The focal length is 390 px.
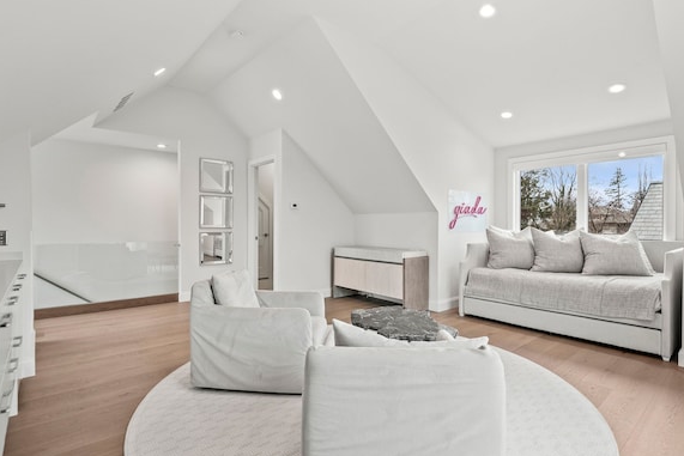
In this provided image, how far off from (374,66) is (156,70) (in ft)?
6.53

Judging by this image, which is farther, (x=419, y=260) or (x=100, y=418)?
(x=419, y=260)

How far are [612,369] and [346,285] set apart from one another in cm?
322

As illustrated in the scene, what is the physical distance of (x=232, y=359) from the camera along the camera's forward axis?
2.34 metres

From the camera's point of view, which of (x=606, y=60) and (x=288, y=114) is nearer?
(x=606, y=60)

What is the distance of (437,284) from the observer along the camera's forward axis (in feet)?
15.2

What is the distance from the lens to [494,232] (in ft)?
14.7

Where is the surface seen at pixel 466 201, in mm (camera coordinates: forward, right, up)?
(4903, 1580, 333)

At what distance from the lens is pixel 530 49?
3.34m

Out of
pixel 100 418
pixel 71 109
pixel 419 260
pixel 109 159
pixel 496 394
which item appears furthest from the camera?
pixel 109 159

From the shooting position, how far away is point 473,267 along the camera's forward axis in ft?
14.6

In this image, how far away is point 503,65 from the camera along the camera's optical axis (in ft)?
11.8

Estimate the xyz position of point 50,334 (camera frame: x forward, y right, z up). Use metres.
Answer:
(3.74, -2.76, -1.01)

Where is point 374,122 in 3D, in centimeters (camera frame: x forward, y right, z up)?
(403, 34, 109)

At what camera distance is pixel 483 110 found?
4.43 meters

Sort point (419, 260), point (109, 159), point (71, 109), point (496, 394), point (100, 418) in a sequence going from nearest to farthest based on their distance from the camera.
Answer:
point (496, 394), point (100, 418), point (71, 109), point (419, 260), point (109, 159)

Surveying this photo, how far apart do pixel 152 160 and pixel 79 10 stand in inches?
184

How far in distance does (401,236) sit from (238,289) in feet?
9.39

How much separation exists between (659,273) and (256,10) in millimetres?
4473

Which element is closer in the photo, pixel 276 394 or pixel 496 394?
pixel 496 394

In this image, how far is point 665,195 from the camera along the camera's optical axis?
3.95 metres

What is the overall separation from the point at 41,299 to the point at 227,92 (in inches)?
129

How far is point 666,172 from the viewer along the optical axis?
3940mm
